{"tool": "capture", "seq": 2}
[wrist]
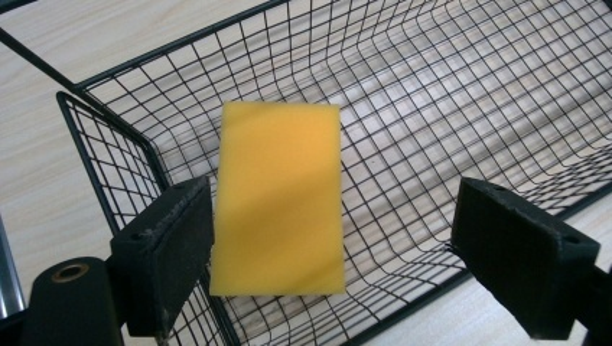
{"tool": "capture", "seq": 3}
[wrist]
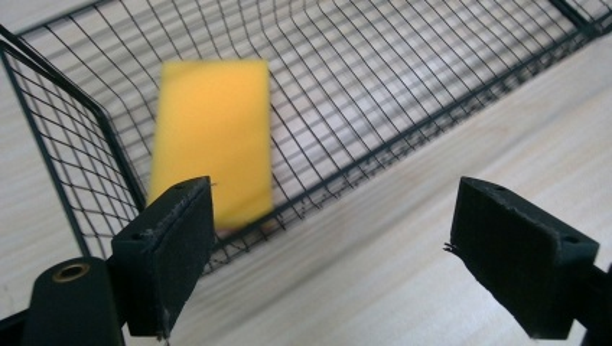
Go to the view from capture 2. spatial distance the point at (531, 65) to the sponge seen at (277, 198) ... 21 centimetres
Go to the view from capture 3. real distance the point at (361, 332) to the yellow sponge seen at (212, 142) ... 14 centimetres
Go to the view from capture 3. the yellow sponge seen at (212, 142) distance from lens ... 18 centimetres
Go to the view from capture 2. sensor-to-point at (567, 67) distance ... 23 centimetres
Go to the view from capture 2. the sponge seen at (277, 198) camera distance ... 17 centimetres
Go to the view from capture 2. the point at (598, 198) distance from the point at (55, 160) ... 30 centimetres
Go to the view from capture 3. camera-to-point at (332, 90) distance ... 23 centimetres
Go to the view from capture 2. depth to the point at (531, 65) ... 23 centimetres
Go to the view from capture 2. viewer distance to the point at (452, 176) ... 21 centimetres
